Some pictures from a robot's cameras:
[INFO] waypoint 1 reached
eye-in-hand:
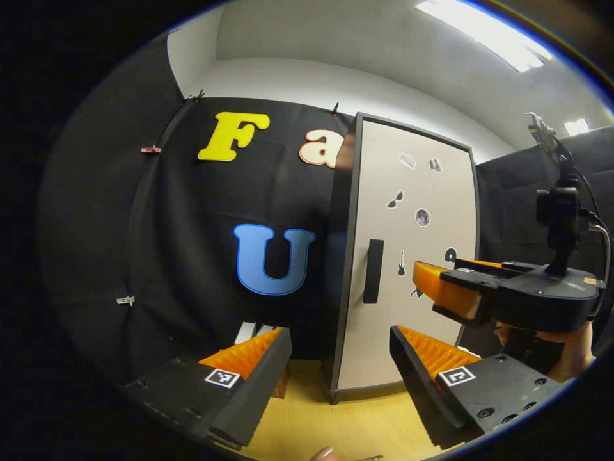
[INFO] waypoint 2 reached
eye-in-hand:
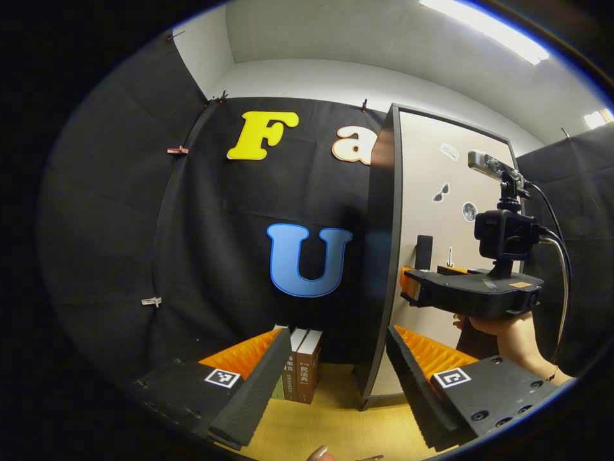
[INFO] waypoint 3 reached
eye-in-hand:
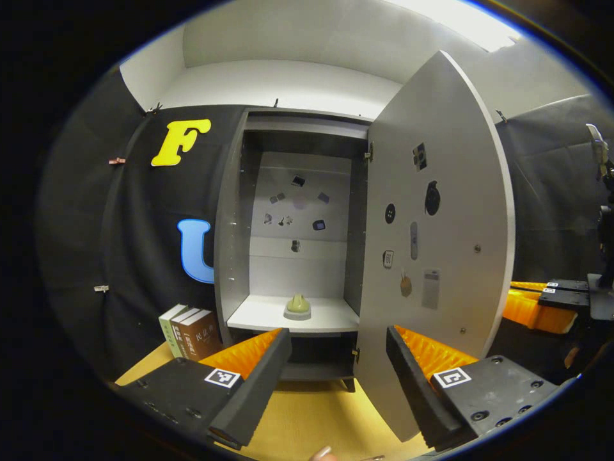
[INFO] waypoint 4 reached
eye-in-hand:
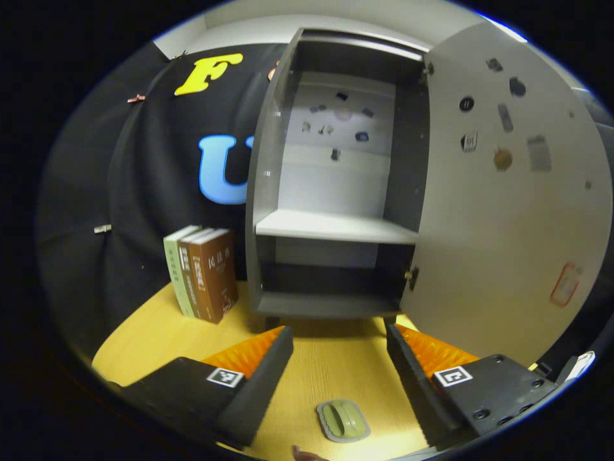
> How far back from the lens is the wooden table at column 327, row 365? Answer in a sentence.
Looking through the camera, the wooden table at column 327, row 365 is about 356 mm away.
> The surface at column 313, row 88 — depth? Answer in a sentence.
Along the camera's viewing axis, the surface at column 313, row 88 is 568 mm out.
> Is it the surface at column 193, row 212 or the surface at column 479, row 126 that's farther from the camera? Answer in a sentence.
Of the pair the surface at column 193, row 212 and the surface at column 479, row 126, the one farther out is the surface at column 193, row 212.
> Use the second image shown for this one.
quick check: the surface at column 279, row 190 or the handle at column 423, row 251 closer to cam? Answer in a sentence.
Between the surface at column 279, row 190 and the handle at column 423, row 251, the lens is nearest to the handle at column 423, row 251.
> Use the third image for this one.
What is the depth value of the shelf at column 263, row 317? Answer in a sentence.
The shelf at column 263, row 317 has a depth from the camera of 494 mm.
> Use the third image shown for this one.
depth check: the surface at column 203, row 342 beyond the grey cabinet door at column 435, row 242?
Yes.
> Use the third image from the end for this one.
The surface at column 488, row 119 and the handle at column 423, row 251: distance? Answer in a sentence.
Measured in 3D, the distance from the surface at column 488, row 119 to the handle at column 423, row 251 is 1786 mm.
